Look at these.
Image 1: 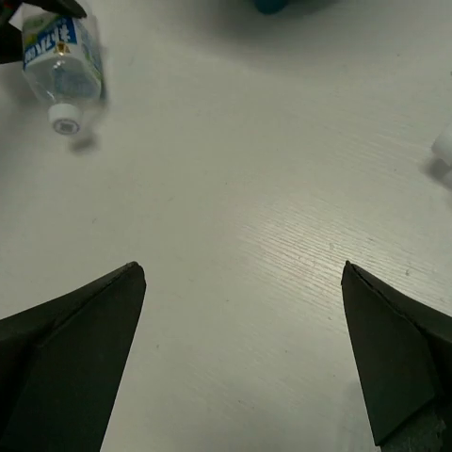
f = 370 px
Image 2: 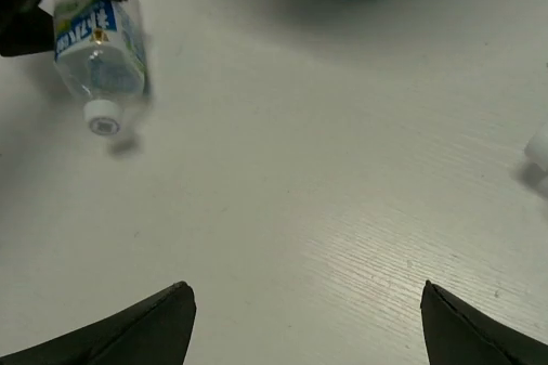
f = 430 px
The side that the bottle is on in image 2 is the left.
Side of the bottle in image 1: left.
